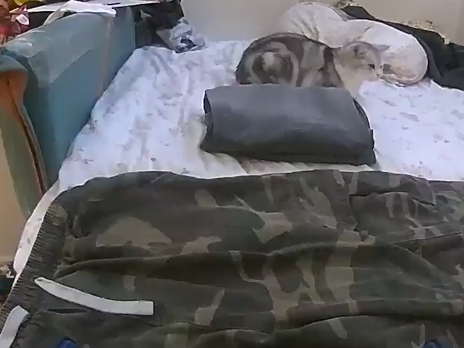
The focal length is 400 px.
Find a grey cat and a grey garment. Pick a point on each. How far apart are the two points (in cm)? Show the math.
Grey cat: pixel (276, 59), depth ≈ 89.0 cm
Grey garment: pixel (251, 120), depth ≈ 61.5 cm
Gap across the image ≈ 24.1 cm
Depth gap = 89.0 - 61.5 = 27.5 cm
Straight-line distance = sqrt(gap across the image^2 + depth gap^2) = sqrt(24.1^2 + 27.5^2) = 36.6 cm
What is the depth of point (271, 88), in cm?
69.9
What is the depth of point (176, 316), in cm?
35.9
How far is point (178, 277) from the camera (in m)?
0.40
